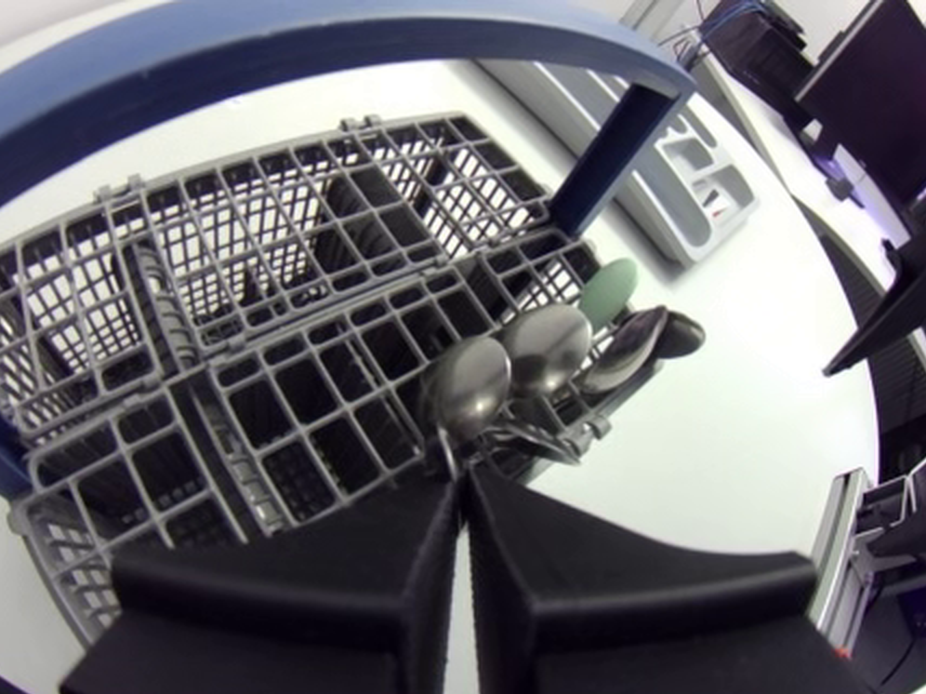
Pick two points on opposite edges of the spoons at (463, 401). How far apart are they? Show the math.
True size: about 1.9 cm
Edges: (429, 378), (492, 421)
Size in the image = sqrt((492 - 429)^2 + (421 - 378)^2) = 76 px
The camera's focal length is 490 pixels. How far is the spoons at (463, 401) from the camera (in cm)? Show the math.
Distance = focal length * true size / size in the image = 490 * 1.9 / 76 = 12.2 cm
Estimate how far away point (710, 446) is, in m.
0.351
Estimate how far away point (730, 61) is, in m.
0.996
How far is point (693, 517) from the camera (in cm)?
31.4
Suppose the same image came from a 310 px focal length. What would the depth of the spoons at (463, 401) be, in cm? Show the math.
Distance = focal length * true size / size in the image = 310 * 1.9 / 76 = 7.8 cm
